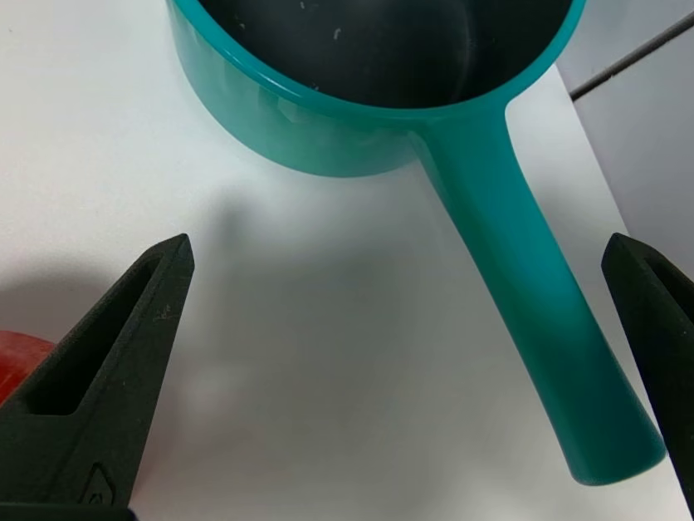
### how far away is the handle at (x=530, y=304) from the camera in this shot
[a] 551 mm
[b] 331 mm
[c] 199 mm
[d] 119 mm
d

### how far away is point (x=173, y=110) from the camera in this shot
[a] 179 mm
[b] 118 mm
a

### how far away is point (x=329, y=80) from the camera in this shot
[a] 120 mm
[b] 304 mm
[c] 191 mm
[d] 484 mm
c

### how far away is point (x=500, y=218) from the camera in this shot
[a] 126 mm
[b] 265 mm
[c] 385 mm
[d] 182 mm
a

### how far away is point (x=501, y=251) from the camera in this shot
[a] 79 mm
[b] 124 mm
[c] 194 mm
b

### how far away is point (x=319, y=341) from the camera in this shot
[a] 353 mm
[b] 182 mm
b

